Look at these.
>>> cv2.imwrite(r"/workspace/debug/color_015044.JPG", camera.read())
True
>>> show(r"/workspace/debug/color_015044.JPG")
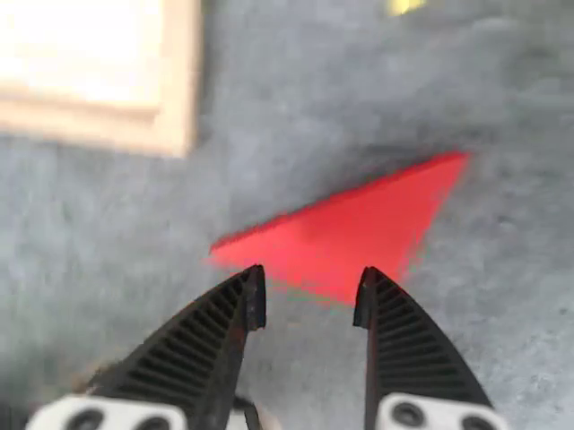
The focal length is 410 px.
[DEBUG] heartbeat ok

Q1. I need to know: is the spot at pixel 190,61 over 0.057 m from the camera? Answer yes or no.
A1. yes

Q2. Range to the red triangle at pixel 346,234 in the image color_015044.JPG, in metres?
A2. 0.154

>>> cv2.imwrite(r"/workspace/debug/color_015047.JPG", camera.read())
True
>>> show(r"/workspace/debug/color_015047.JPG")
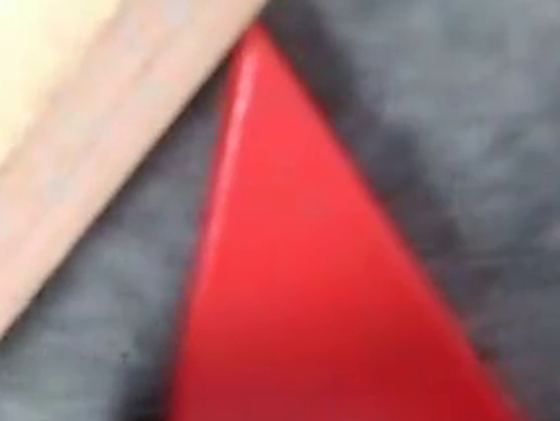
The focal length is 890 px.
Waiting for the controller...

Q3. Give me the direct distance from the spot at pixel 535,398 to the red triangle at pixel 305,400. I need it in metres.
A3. 0.031

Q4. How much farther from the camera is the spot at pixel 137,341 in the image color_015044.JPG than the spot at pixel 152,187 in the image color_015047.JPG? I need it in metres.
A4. 0.076

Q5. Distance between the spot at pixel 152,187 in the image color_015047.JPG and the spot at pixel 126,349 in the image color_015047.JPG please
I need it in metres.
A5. 0.023

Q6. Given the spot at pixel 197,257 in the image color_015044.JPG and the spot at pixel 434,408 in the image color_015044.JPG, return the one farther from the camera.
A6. spot at pixel 197,257 in the image color_015044.JPG

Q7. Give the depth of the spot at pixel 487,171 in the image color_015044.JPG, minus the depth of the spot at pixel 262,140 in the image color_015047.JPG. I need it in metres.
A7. 0.052

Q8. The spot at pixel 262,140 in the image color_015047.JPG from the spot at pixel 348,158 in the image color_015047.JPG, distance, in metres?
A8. 0.014

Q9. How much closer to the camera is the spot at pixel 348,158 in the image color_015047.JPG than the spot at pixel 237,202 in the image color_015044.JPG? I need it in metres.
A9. 0.049

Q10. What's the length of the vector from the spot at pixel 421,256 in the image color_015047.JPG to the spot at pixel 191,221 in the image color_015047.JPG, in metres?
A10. 0.028

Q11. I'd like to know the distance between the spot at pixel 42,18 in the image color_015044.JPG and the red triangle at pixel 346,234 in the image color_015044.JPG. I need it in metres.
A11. 0.123

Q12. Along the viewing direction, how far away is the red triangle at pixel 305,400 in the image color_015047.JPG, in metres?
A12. 0.108

